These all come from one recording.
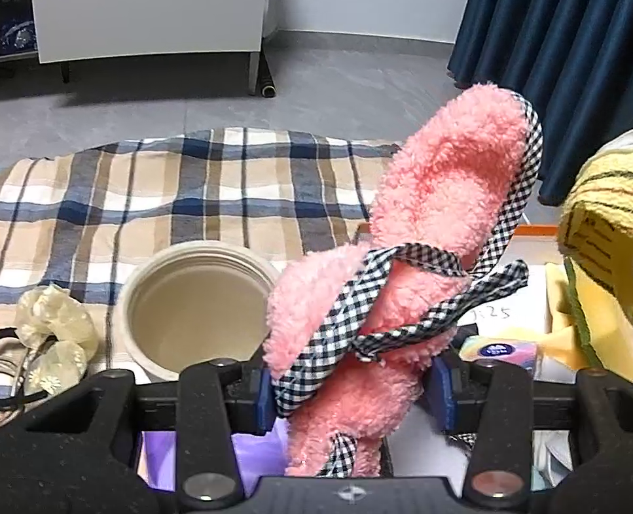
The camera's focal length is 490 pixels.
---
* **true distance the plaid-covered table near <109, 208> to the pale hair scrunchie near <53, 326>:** 163 mm
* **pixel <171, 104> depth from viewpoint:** 1286 mm
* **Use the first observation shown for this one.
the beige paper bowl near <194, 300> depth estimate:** 269 mm
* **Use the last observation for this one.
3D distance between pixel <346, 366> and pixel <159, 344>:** 166 mm
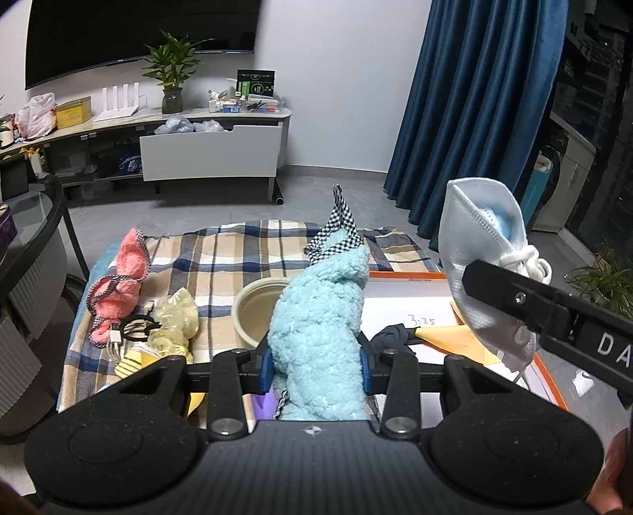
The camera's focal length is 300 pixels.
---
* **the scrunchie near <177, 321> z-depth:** 279 mm
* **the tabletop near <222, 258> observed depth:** 457 mm
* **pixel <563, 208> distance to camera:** 1820 mm
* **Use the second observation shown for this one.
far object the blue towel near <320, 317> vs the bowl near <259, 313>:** the bowl
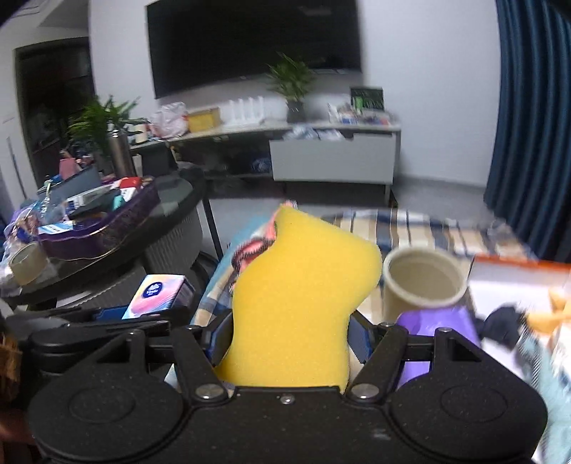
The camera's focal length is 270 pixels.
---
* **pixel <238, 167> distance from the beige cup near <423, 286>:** 1382 mm
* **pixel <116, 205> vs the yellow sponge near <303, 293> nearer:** the yellow sponge near <303, 293>
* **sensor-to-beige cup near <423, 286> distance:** 263 mm
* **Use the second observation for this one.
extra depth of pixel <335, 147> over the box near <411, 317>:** 1263 mm
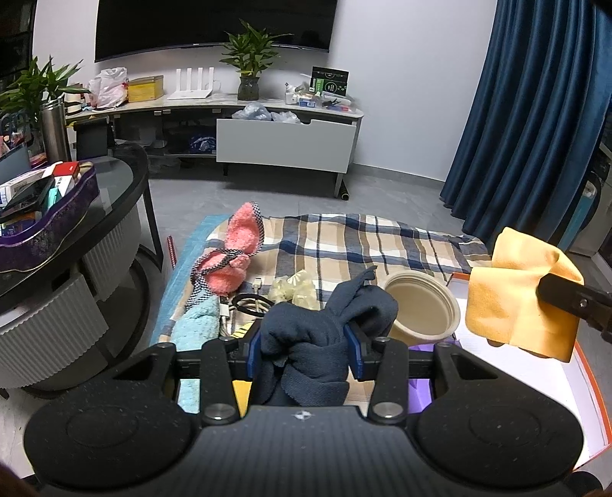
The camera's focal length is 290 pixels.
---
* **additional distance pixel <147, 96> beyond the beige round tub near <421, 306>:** 856 mm
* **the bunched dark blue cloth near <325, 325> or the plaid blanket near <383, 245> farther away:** the plaid blanket
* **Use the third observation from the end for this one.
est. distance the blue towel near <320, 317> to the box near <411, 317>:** 316 mm
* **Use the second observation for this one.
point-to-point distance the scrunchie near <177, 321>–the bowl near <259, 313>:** 90 mm
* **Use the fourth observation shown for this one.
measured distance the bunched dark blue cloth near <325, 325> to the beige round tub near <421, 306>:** 208 mm
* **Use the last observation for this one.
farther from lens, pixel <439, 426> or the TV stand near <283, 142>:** the TV stand near <283, 142>
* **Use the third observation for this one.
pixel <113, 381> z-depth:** 51 mm
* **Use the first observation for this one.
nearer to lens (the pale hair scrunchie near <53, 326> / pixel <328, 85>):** the pale hair scrunchie near <53, 326>
